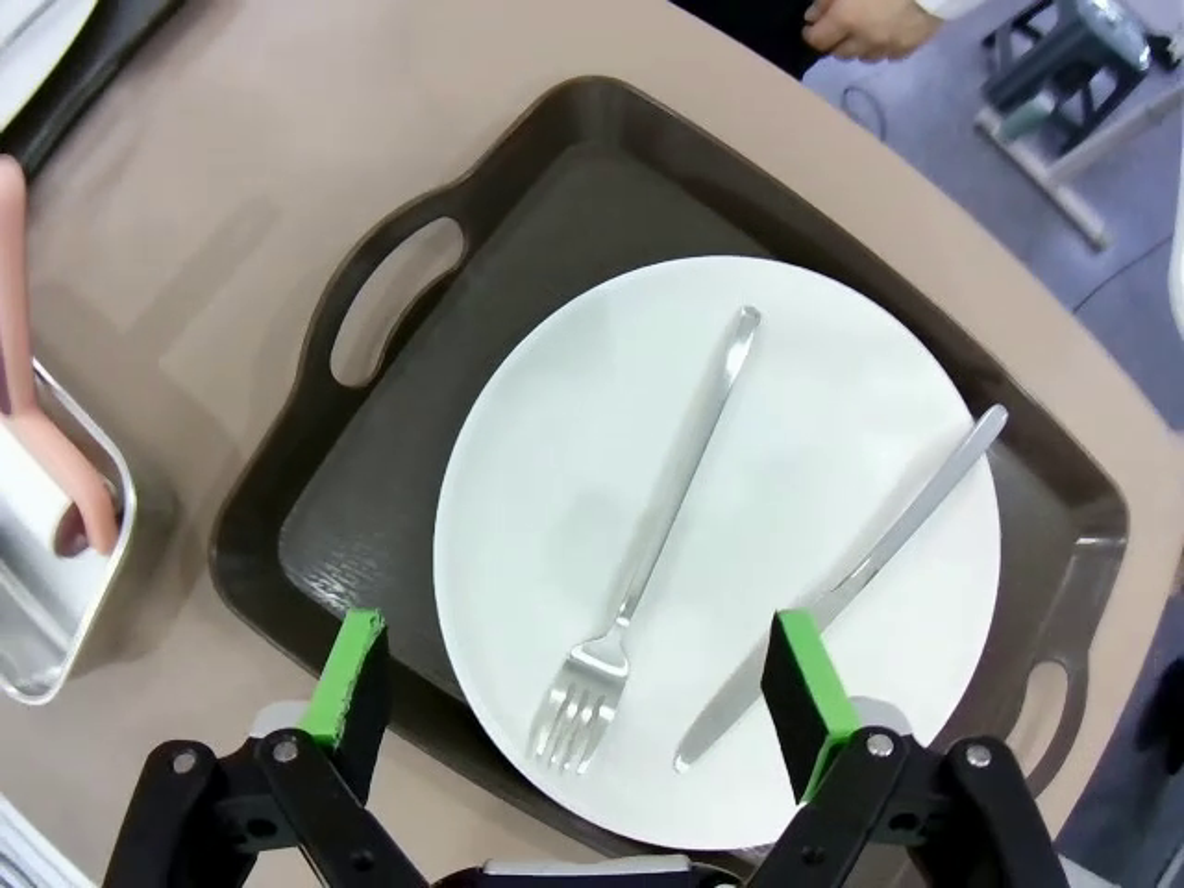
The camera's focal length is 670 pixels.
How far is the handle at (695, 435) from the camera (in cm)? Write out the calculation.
Real size ≈ 15.1 cm
Endpoints: (614, 621), (752, 308)
Size in the image = √((752 - 614)² + (621 - 308)²) = 342 px
Depth = focal length · real size / size in the image = 670 · 15.1 / 342 = 29.6 cm
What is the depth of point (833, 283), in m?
0.29
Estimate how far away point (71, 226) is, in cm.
27.0
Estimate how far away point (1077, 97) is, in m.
1.36
